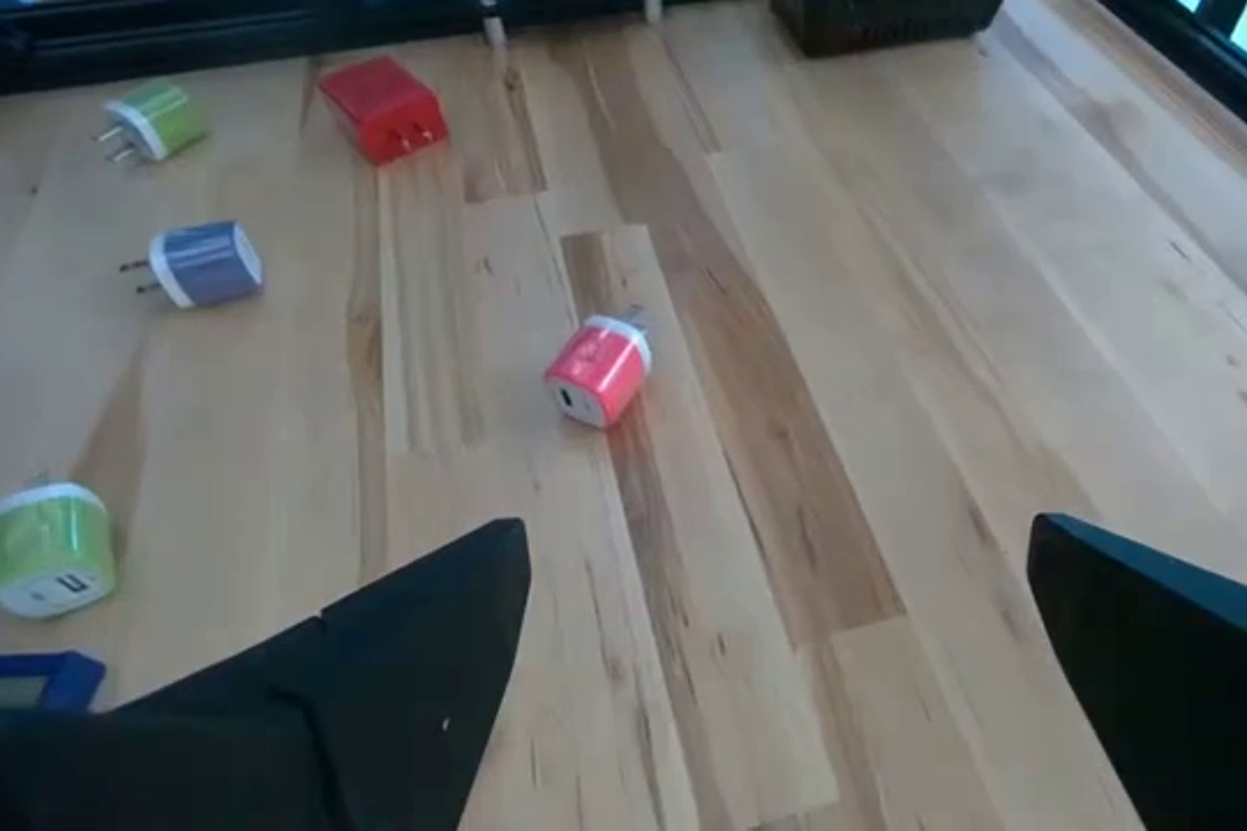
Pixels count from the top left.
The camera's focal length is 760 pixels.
The red plug block @ (382,102) is how far from the camera?
A. 10 centimetres
B. 16 centimetres
C. 40 centimetres
D. 25 centimetres
Answer: C. 40 centimetres
How wide is the red plug block @ (382,102) from the gripper's point of view?
A. 12 centimetres
B. 5 centimetres
C. 3 centimetres
D. 8 centimetres
Answer: B. 5 centimetres
